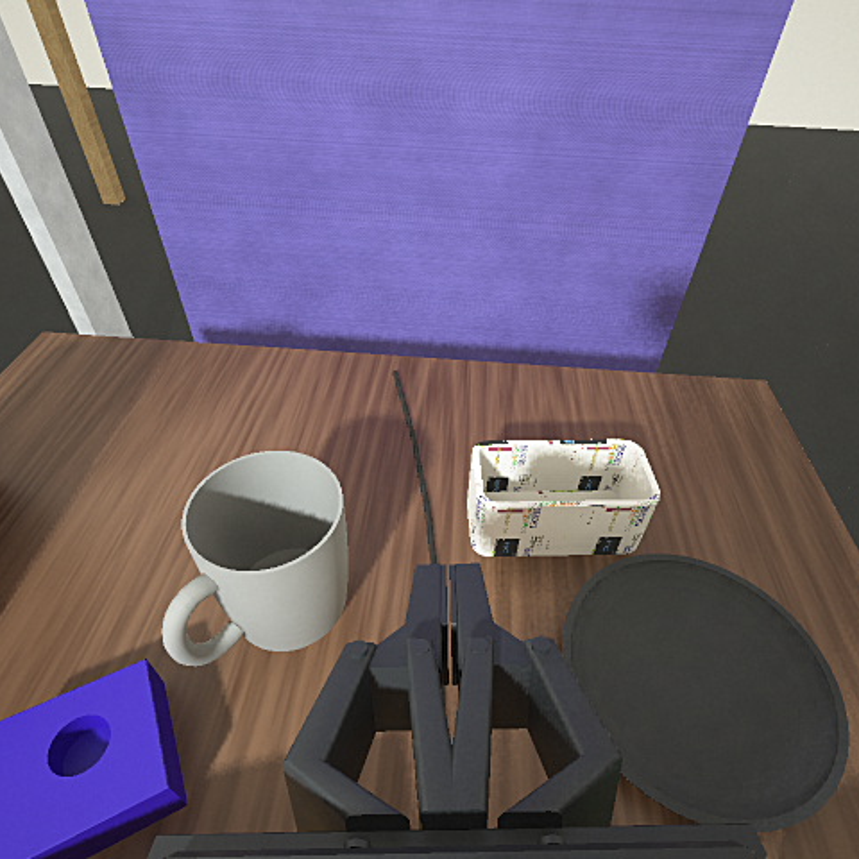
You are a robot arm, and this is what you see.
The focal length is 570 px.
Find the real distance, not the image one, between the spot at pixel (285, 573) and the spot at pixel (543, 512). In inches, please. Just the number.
5.7

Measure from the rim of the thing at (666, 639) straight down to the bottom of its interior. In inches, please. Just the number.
0.3

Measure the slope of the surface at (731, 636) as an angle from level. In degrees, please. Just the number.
0

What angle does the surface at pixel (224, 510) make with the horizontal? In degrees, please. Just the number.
88

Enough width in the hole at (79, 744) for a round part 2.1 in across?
no

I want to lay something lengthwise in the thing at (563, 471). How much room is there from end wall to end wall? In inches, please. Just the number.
3.9

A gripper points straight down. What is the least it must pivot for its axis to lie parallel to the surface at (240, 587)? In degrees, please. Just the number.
1

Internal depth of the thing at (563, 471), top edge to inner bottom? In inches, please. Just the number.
1.7

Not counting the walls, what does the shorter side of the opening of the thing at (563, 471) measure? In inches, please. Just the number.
1.7

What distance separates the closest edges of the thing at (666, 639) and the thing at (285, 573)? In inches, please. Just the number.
4.7

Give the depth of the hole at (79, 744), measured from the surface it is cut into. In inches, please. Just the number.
0.6

